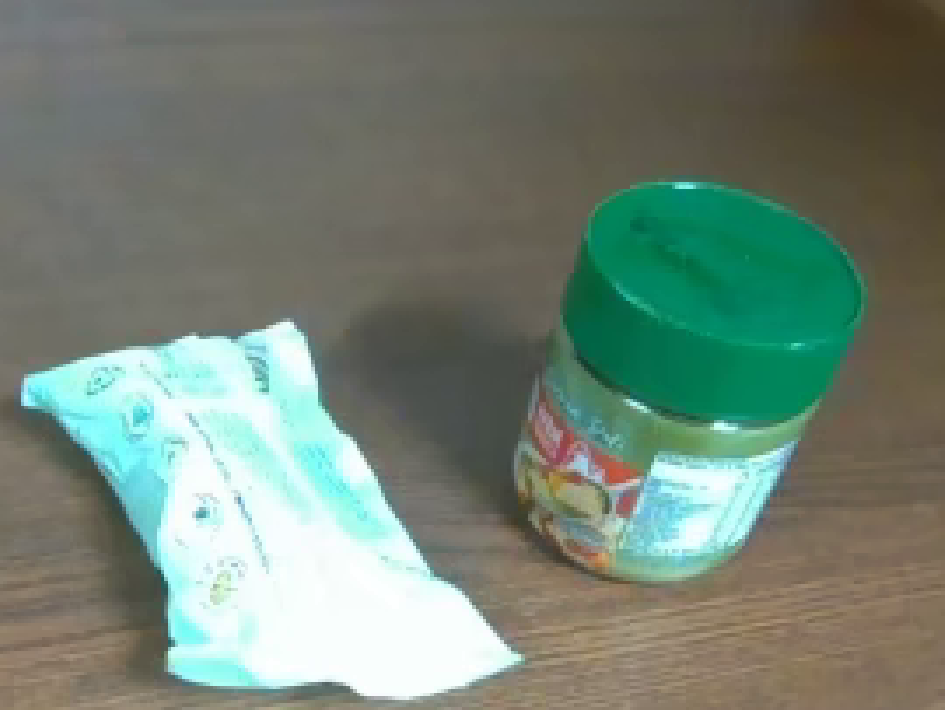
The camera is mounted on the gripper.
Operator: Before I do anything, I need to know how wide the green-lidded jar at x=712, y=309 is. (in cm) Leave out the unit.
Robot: 6.1
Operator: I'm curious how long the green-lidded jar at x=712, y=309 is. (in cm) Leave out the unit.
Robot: 9.9
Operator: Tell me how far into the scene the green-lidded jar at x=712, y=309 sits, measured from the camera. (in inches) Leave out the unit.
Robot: 9.8
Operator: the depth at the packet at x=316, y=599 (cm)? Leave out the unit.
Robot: 25.3
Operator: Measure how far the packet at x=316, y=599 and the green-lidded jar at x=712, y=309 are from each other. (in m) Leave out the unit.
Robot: 0.108
